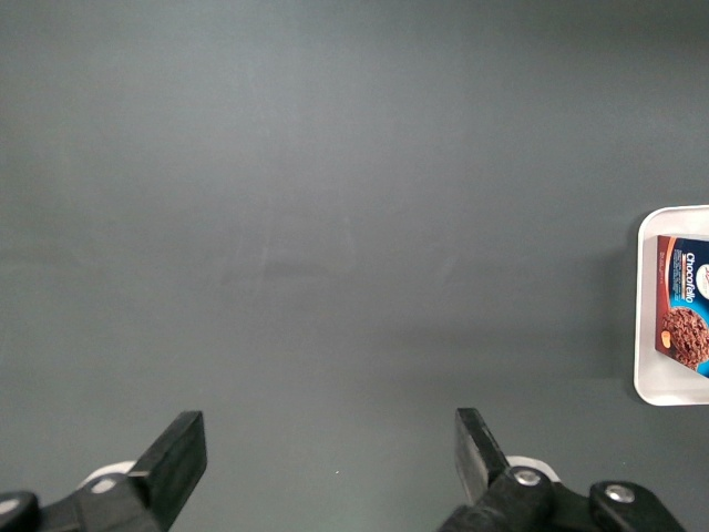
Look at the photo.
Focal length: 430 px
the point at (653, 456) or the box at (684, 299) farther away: point at (653, 456)
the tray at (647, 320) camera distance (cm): 55.7
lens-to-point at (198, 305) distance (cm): 58.8
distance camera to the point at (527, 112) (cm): 52.8
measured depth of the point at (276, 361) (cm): 59.8
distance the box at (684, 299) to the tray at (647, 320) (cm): 7.1
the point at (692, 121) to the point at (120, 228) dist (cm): 74.1
